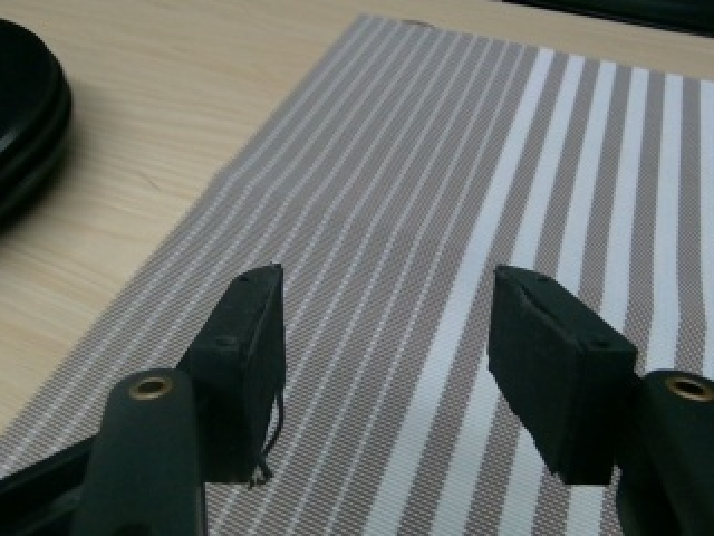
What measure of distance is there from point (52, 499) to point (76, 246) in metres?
0.230

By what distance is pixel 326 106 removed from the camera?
0.333m

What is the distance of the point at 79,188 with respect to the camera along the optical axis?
0.285 meters

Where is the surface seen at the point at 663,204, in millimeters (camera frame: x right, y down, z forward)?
(173, -36, 276)

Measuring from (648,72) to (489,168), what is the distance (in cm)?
16.7

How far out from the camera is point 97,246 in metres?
0.258

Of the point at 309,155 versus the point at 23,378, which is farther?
the point at 309,155

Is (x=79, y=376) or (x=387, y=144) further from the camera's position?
(x=387, y=144)

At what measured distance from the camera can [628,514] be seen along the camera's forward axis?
70 millimetres

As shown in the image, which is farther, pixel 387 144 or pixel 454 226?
pixel 387 144

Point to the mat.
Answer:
[496,168]

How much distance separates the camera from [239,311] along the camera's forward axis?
0.081 metres

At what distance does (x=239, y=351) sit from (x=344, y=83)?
314 millimetres

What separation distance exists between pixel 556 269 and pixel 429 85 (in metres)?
0.171

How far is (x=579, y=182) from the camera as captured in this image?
28.7 cm

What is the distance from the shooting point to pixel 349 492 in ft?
0.605

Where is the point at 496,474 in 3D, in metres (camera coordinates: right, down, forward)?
(0.054, 0.080, 0.189)

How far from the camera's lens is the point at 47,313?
9.14 inches
